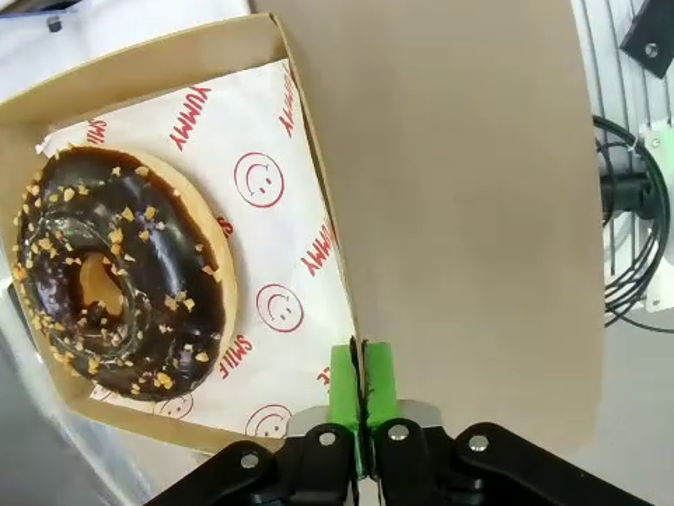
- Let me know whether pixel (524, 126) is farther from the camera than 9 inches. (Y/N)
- Y
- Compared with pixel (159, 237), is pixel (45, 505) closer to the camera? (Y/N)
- N
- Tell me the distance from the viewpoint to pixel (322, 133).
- approximately 15.6 inches
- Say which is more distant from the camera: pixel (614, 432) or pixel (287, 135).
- pixel (614, 432)
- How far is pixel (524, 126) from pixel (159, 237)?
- approximately 12.7 inches
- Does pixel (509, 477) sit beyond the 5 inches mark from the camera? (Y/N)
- N
